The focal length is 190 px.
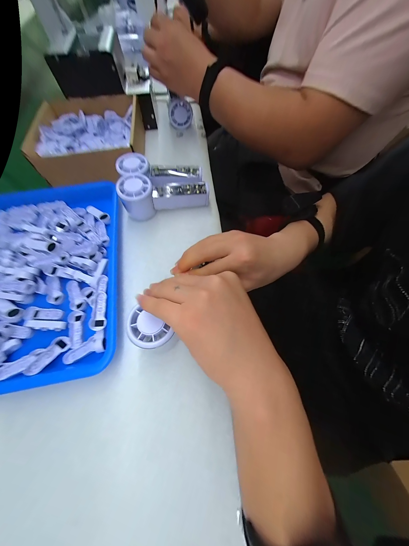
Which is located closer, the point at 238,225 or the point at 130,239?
the point at 130,239

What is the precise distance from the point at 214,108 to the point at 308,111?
0.172m

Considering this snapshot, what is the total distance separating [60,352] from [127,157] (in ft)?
1.083

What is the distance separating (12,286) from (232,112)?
1.525ft

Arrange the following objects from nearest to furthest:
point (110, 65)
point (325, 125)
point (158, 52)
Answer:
point (325, 125)
point (158, 52)
point (110, 65)

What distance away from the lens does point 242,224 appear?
685 millimetres

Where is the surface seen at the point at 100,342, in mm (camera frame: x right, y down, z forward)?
(-134, 90, 240)

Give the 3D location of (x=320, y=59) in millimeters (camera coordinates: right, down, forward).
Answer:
(156, -287, 251)

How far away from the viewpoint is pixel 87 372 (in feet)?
0.734

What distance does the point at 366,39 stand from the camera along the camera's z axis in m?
0.222

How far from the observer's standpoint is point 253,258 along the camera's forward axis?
21.7 cm

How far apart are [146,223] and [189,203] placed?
3.46 inches

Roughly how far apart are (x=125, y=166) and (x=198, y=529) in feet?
2.474

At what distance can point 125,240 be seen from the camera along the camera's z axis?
1.062 feet

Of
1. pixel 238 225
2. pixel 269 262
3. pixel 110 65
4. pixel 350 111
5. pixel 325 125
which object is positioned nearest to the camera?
pixel 269 262

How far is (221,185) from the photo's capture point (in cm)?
57.1

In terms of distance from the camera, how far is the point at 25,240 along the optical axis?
0.953 ft

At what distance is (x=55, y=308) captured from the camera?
271 millimetres

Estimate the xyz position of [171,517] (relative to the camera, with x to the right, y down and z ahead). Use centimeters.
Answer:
(-7.1, 52.8, 40.4)

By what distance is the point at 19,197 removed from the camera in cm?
36.1

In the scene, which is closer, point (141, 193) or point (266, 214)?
point (141, 193)

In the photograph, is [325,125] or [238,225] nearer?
[325,125]

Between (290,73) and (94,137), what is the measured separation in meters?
0.428
